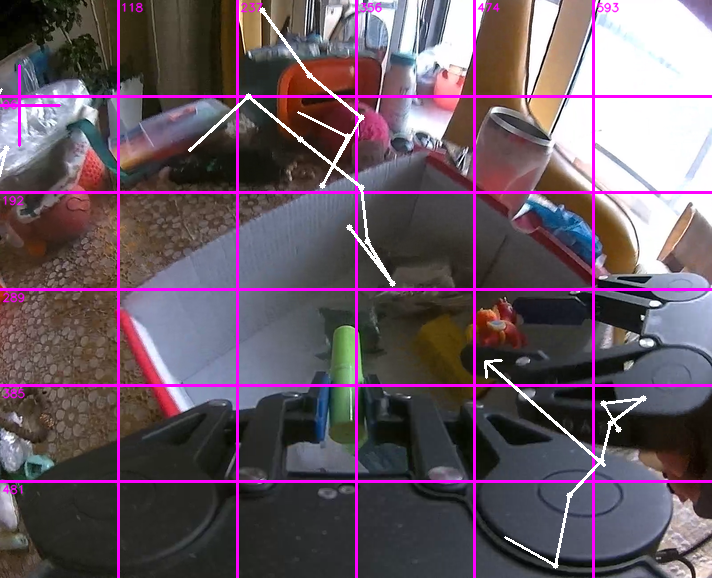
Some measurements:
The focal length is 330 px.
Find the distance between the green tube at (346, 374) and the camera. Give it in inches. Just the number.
5.5
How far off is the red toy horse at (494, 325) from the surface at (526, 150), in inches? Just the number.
9.1
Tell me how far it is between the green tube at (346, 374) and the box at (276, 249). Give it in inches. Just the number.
4.7
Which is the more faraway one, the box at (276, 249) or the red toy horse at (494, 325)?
box
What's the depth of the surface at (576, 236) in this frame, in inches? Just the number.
12.8
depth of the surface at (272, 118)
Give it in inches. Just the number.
15.6
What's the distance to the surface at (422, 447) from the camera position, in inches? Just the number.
2.7
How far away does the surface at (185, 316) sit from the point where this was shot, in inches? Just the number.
7.7
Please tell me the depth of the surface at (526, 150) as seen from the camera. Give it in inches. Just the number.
11.5
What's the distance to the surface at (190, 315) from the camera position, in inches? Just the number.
7.8
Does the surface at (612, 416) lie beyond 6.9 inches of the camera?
No
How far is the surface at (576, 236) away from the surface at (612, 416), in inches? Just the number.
12.9
